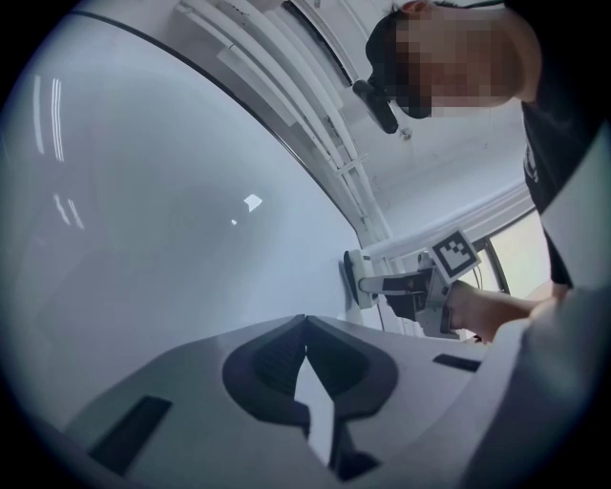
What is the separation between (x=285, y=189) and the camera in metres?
0.208

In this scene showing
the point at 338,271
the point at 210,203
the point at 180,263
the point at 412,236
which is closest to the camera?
the point at 180,263

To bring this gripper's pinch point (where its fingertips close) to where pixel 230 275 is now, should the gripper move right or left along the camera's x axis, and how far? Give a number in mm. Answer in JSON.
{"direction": "left", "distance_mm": 58}

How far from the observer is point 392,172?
2.102m

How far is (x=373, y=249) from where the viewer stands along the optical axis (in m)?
1.723

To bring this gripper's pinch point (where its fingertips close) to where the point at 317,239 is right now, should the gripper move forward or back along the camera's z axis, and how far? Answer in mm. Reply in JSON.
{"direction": "forward", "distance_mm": 129}

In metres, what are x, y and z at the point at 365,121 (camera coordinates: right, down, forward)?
(0.740, -1.541, 1.409)

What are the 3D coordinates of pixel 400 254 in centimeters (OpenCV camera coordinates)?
(130.4, 14.0, 178.5)

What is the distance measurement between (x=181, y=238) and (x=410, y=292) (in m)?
0.286

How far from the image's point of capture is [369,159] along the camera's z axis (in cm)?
192.0

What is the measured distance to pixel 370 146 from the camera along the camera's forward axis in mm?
1725

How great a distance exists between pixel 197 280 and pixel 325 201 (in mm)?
362

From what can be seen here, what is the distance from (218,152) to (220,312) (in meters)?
0.143

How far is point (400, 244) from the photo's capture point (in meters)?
1.569

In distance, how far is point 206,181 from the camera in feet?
0.313

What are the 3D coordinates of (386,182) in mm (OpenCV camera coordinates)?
(1433, -1104, 2275)

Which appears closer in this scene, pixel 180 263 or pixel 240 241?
pixel 180 263

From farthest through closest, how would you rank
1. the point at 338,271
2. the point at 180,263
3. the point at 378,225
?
1. the point at 378,225
2. the point at 338,271
3. the point at 180,263

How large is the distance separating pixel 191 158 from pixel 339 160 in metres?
1.632

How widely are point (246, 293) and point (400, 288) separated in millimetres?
225

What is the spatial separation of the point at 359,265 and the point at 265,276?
0.642ft

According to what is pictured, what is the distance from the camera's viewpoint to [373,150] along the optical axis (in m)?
1.776

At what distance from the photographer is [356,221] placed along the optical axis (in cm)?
235.7

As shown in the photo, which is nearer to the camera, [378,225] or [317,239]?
[317,239]

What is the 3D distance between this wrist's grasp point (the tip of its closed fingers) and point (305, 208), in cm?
17.9

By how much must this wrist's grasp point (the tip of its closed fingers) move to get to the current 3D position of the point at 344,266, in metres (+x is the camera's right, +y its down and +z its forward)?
(0.075, -0.004, 0.195)

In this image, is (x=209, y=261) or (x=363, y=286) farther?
(x=363, y=286)
